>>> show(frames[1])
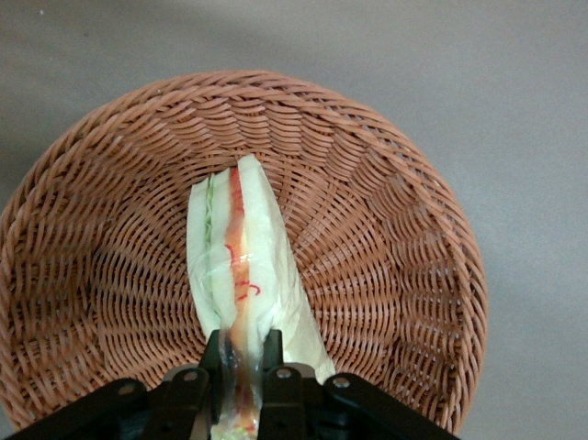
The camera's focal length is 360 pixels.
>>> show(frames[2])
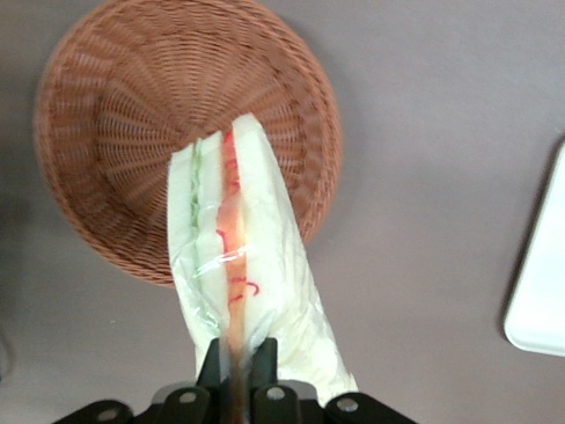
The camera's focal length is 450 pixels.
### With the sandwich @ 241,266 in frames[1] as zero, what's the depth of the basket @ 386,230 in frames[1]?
9 cm.

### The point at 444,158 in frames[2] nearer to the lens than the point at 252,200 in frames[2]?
No.

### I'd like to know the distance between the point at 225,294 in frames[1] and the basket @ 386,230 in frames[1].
13 cm.

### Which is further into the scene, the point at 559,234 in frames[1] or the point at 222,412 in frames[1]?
The point at 559,234 in frames[1].

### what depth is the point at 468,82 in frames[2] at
45 cm.

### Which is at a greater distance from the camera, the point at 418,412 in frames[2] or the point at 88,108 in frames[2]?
The point at 418,412 in frames[2].

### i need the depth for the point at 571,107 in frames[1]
25 cm.

